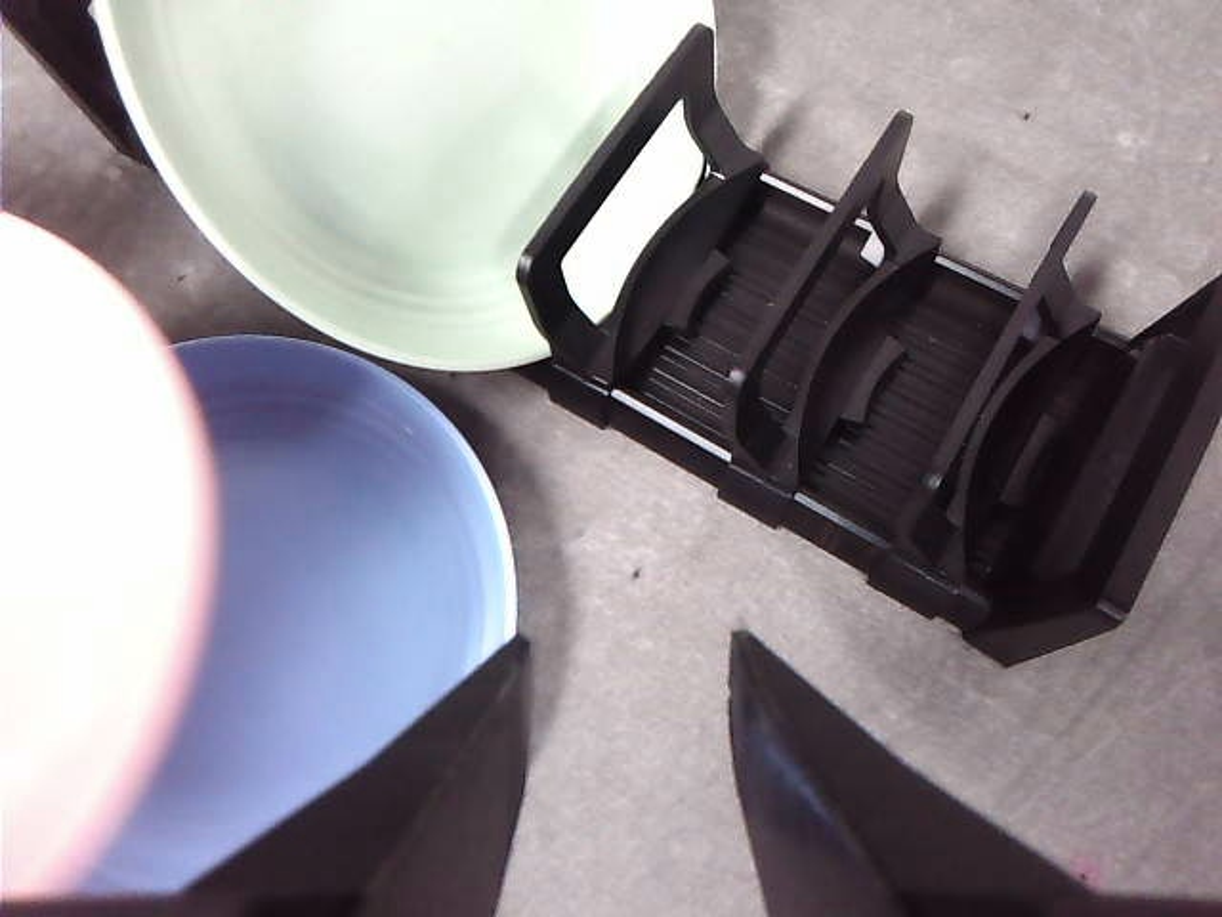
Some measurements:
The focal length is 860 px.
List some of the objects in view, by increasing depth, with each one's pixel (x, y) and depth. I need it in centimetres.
1. pale pink plate: [107, 522], 21.8 cm
2. light green plate: [382, 170], 26.9 cm
3. black plastic part: [1012, 470], 28.1 cm
4. blue plate: [365, 551], 29.7 cm
5. black plastic part: [63, 35], 30.2 cm

